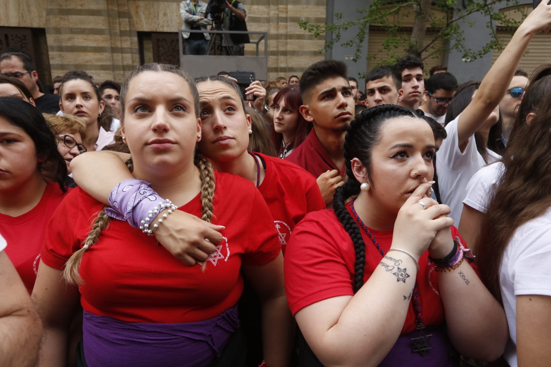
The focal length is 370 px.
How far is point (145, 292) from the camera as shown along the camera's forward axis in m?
1.45

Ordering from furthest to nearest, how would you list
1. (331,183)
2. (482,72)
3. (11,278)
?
(482,72) > (331,183) > (11,278)

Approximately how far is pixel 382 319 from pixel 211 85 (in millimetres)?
1503

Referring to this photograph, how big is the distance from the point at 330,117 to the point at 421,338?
1.94 m

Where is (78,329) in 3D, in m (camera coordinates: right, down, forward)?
(-1.00, 0.74, 1.89)

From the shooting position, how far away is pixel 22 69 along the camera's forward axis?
5242 mm

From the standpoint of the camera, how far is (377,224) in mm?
1672

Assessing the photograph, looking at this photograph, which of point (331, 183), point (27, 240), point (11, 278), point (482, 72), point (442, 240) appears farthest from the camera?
point (482, 72)

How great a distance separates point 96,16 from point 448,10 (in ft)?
33.7

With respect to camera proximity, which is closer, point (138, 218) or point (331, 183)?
point (138, 218)

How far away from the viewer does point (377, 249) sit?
5.23 feet

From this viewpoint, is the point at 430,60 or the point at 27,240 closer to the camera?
the point at 27,240

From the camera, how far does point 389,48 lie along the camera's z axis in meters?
9.25

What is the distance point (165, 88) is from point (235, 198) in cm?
57

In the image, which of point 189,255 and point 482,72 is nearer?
point 189,255

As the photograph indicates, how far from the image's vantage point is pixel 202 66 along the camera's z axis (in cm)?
795

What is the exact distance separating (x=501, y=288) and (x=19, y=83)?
147 inches

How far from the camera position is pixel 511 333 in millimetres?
1481

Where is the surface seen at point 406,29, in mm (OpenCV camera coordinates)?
(4429, -5218, 12625)

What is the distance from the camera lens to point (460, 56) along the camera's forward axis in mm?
12188

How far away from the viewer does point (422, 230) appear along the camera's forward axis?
136 cm

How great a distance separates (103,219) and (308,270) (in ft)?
2.82

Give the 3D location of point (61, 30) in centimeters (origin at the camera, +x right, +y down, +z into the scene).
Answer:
(-612, -440, 1067)
